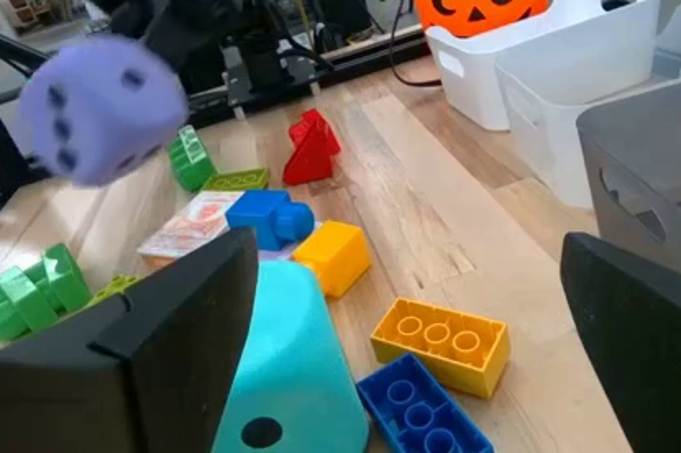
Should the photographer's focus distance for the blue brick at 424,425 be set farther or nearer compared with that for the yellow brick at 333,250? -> Nearer
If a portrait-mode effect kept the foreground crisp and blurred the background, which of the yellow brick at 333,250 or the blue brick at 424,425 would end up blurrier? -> The yellow brick
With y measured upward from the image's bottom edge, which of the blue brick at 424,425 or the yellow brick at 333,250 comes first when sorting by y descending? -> The yellow brick
